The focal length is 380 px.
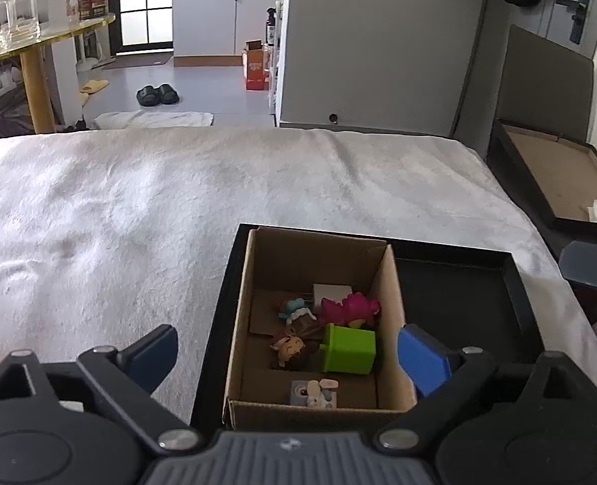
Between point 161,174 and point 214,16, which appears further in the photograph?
point 214,16

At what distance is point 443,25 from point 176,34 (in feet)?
6.174

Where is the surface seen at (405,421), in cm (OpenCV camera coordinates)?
(2.1, 3.5, 6.5)

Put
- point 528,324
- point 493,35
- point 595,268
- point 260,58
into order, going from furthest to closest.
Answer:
1. point 260,58
2. point 493,35
3. point 528,324
4. point 595,268

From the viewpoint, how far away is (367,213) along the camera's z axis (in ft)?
1.973

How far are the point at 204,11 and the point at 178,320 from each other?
8.412 feet

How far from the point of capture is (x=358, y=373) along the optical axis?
0.347 metres

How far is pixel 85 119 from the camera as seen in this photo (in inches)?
68.47

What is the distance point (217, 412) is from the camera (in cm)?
32.4

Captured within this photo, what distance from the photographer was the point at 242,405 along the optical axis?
0.252m

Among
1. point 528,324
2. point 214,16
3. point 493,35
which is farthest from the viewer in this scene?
point 214,16

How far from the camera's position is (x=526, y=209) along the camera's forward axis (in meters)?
0.699

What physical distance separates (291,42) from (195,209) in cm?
119.8

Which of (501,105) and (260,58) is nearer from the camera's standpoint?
(501,105)

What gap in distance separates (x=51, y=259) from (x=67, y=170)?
26.2 cm

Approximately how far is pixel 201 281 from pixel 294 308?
0.423ft

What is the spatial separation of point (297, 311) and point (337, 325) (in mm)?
45

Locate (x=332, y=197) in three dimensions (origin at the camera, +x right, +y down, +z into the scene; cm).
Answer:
(5.7, -7.5, 62.8)

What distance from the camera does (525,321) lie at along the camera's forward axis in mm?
426

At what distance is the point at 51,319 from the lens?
14.84 inches

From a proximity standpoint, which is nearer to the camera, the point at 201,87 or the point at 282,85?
the point at 282,85

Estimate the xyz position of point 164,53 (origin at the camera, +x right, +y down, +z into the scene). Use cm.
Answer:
(-110.6, -156.5, 270.3)

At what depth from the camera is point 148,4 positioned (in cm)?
247.0
